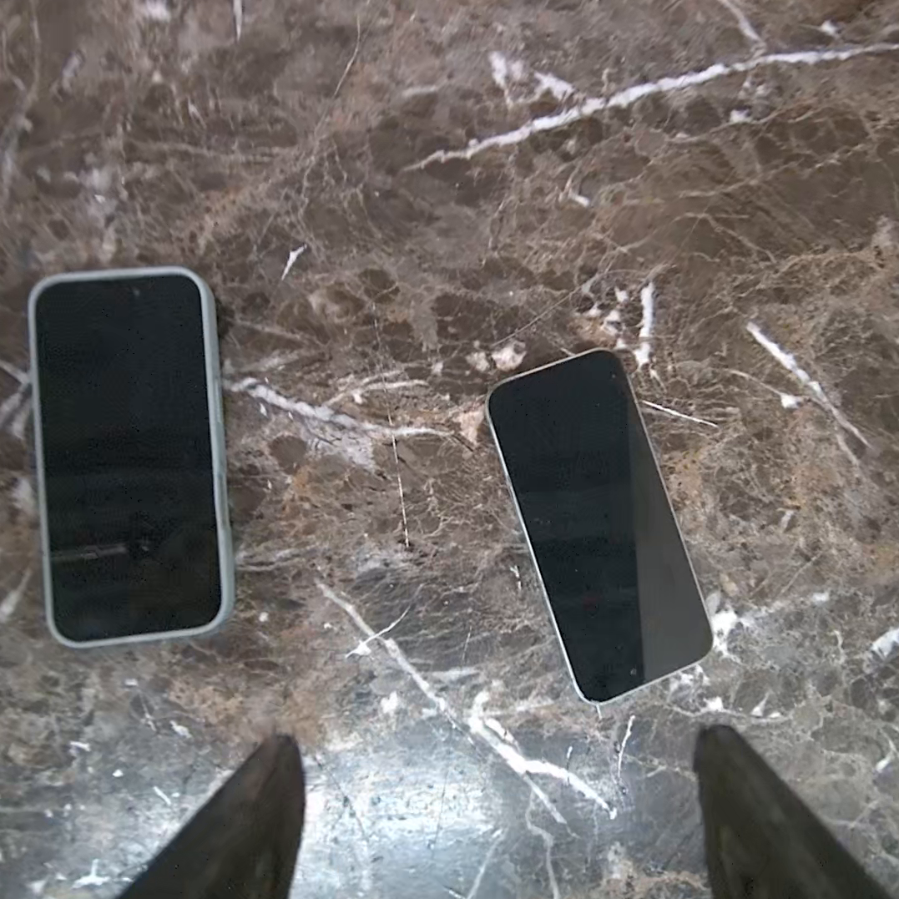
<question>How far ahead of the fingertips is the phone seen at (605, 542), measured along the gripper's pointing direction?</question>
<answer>15.2cm along the approach axis.</answer>
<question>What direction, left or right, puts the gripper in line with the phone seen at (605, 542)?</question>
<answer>The answer is right.</answer>
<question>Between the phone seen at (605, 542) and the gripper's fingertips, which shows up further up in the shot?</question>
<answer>In the shot, the phone seen at (605, 542) appears further up.</answer>
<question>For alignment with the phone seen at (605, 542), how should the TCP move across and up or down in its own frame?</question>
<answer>It's 4.7cm right and 6.8cm down in the gripper's frame.</answer>
